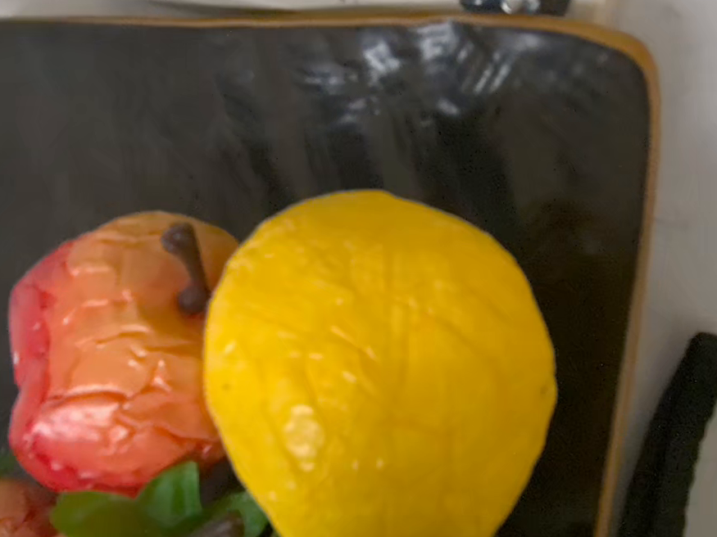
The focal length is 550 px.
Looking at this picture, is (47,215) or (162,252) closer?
(162,252)

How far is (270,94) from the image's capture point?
12.5 cm

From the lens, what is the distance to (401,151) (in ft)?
0.365

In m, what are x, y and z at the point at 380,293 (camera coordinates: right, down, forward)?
(0.003, 0.003, 0.069)

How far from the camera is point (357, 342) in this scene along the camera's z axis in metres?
0.068

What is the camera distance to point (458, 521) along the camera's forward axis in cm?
6.7

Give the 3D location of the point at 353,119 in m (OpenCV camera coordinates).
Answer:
(0.000, -0.028, 0.116)

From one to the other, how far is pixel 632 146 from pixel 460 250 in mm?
39

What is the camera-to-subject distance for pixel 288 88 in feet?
0.404

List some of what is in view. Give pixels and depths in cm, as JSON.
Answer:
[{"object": "yellow pear", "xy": [379, 387], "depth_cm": 6.7}]

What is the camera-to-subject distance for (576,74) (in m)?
0.093

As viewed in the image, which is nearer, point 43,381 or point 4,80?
point 43,381

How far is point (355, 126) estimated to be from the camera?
11.6 centimetres

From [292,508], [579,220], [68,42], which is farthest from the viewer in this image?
[68,42]

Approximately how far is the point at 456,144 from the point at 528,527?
2.70 inches

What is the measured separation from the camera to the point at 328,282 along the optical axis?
71 millimetres

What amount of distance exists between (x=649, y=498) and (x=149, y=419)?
94 millimetres
